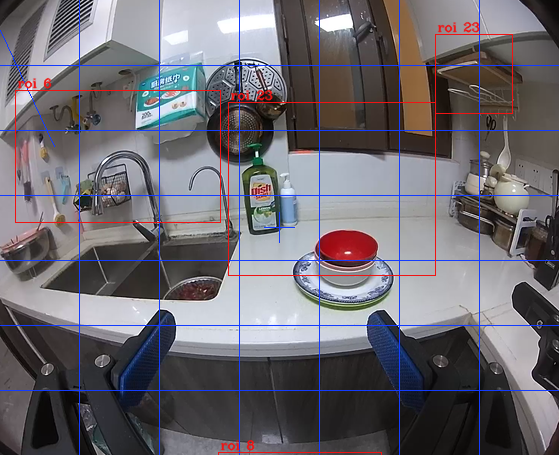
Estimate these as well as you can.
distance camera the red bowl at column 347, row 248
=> 48.3 centimeters
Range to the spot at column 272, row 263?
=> 58.2 centimeters
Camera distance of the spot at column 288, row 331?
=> 36.4 centimeters
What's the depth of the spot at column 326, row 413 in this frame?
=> 47.5 centimeters
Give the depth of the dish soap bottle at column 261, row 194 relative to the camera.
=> 71.2 centimeters
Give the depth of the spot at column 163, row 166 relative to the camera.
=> 79.1 centimeters
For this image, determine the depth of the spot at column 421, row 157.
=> 77.9 centimeters
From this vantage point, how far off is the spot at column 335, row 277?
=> 42.0 centimeters
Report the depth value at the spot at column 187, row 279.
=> 78.7 centimeters
